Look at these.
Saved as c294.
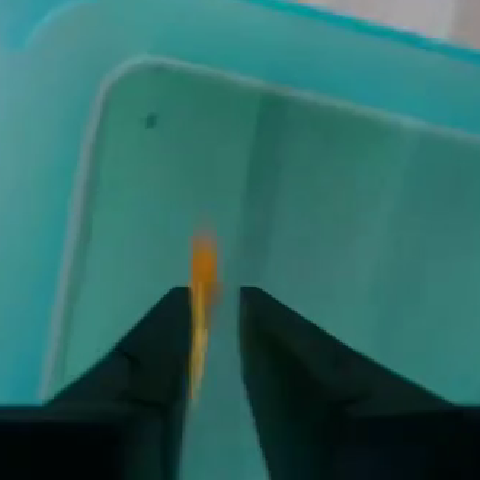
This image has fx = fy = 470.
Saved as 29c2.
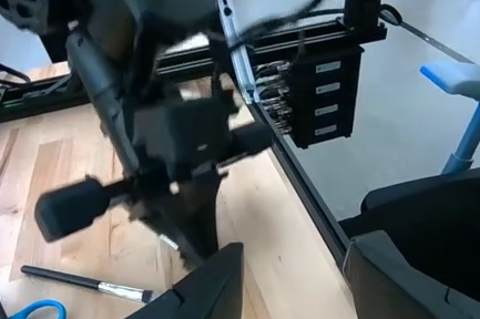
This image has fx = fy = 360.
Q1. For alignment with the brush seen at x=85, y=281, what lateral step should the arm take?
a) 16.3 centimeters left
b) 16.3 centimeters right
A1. a) 16.3 centimeters left

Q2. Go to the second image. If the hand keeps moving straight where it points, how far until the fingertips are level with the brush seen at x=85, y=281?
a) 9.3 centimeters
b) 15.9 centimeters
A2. b) 15.9 centimeters

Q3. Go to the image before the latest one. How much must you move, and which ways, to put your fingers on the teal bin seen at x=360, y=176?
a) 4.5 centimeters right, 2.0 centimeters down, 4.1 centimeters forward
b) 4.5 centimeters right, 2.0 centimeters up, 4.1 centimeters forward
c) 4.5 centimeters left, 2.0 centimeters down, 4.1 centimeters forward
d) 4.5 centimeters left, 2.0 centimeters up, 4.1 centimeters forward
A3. b) 4.5 centimeters right, 2.0 centimeters up, 4.1 centimeters forward

